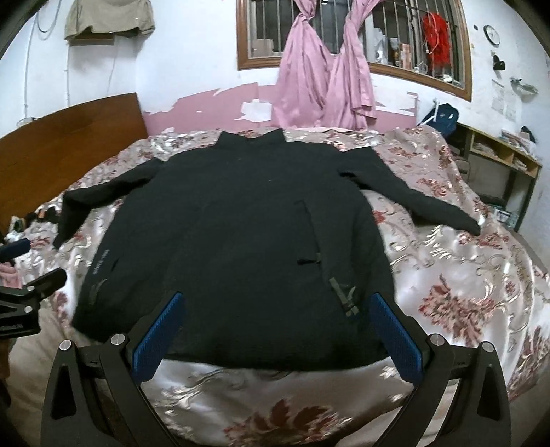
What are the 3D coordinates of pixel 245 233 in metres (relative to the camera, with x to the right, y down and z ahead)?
(-0.037, 0.012, 0.275)

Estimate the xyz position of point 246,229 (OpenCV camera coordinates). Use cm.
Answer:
(-3.7, 0.7, 28.3)

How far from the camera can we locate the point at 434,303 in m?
0.216

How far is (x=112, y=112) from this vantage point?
3.410 feet

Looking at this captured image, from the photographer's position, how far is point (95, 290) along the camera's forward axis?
9.21 inches

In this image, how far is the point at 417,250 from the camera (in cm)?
29.8

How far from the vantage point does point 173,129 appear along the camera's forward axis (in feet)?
4.792

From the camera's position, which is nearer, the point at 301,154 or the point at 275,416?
the point at 275,416

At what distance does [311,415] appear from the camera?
0.153 metres

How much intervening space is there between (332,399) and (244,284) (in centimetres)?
15.5

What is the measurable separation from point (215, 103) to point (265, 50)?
20.89 inches

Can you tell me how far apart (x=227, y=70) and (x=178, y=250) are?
1.442m

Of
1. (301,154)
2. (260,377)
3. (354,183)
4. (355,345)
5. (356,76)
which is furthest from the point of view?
(356,76)

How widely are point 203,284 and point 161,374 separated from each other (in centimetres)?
14.3

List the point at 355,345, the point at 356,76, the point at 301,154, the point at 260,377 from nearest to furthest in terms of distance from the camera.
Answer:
the point at 355,345
the point at 260,377
the point at 301,154
the point at 356,76

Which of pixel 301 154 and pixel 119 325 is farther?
pixel 301 154

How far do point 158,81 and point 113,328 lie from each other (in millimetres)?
1752

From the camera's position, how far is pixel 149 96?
1.304m

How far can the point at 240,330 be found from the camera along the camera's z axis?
18.1cm

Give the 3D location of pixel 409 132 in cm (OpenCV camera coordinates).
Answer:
(80.0, -55.0, 104.3)

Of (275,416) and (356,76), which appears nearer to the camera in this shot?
(275,416)

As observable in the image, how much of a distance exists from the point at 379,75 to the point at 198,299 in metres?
1.553

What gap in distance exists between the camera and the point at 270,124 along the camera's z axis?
1374 millimetres
